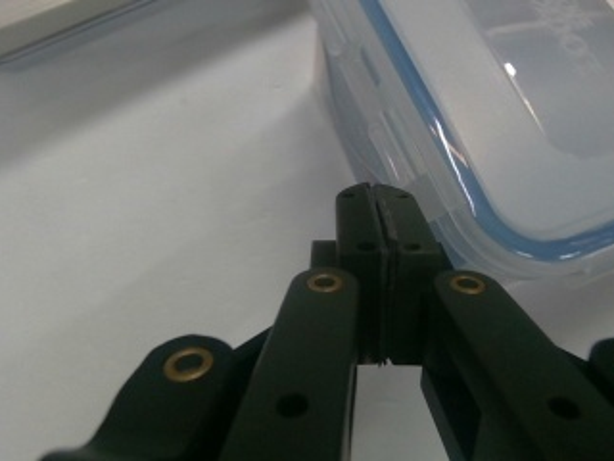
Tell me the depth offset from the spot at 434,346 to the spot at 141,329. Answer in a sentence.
Measured from the camera, the spot at 141,329 sits behind the spot at 434,346 by 0.060 m.
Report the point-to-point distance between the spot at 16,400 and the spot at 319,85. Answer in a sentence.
From the spot at 16,400 to the spot at 319,85 it is 0.151 m.
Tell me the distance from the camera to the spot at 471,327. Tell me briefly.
The depth of the spot at 471,327 is 0.064 m.
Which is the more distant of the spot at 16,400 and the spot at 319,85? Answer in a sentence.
Measured from the camera, the farther of the spot at 16,400 and the spot at 319,85 is the spot at 319,85.
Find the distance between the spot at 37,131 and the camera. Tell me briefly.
The depth at the spot at 37,131 is 0.160 m.
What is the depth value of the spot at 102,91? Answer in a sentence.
The z-distance from the camera to the spot at 102,91 is 0.169 m.
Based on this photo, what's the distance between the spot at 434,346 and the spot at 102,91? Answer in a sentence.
The distance separating the spot at 434,346 and the spot at 102,91 is roughly 0.158 m.
